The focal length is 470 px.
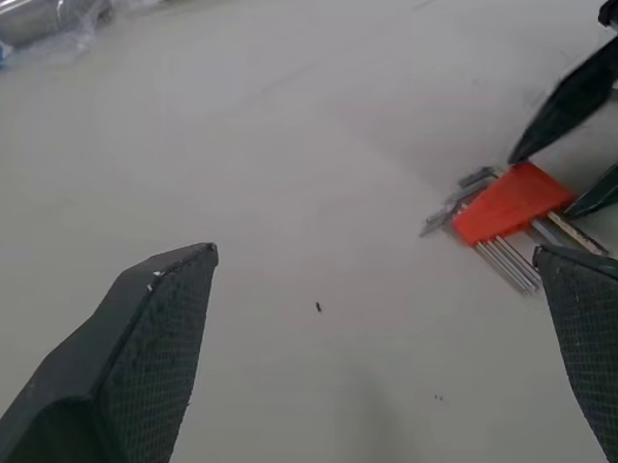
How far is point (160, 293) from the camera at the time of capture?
7.3 cm

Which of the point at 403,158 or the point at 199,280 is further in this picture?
the point at 403,158

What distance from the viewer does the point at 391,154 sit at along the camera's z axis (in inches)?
9.07

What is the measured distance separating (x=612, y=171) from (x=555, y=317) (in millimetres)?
115

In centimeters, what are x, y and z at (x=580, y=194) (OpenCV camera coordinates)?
(11.3, -1.5, 18.7)

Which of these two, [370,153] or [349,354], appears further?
[370,153]

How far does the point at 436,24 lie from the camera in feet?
1.020

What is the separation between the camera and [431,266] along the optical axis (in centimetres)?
18.4

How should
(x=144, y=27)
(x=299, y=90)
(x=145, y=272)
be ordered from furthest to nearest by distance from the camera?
(x=144, y=27), (x=299, y=90), (x=145, y=272)

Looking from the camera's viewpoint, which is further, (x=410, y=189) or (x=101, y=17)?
(x=101, y=17)

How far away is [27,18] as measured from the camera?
0.408 meters

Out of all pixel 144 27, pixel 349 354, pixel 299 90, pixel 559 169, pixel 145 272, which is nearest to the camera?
pixel 145 272

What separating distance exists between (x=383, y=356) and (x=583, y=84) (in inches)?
5.50

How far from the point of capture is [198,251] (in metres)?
0.094

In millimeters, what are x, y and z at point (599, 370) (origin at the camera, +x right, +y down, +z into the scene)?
(49, 24, 76)

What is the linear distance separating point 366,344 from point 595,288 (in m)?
0.097

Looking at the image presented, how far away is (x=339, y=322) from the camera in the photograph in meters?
0.174

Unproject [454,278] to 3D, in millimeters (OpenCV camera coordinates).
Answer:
(56, 18, 178)

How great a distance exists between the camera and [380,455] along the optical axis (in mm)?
138

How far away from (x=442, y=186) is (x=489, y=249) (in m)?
0.040

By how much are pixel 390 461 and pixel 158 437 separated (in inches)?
3.45

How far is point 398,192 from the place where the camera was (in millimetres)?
213
